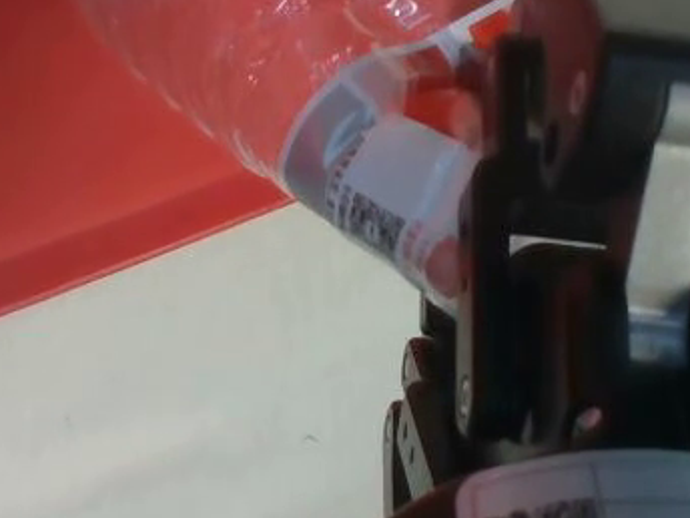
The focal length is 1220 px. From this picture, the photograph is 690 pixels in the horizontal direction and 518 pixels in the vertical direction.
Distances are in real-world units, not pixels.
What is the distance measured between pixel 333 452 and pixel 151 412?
0.141 meters

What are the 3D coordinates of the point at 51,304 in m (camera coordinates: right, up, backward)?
(-0.095, -0.015, -0.396)

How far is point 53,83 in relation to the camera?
1.106ft

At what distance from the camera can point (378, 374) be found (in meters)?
0.566

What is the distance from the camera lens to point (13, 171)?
1.143 ft

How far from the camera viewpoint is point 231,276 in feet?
1.469

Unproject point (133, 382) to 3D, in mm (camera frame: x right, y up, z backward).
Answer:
(-78, -46, -451)

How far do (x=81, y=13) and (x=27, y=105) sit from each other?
0.032 metres

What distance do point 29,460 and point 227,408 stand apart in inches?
3.59

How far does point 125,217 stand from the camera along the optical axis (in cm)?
38.9

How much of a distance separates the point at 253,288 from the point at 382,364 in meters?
0.119

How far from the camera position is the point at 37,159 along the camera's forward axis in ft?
1.153

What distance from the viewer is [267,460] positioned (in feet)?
1.811

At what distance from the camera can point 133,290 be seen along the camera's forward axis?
41.8 centimetres

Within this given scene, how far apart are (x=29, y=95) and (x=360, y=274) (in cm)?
19.8

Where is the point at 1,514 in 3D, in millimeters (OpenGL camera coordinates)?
(-127, -95, -451)

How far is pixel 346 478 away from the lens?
0.612 m
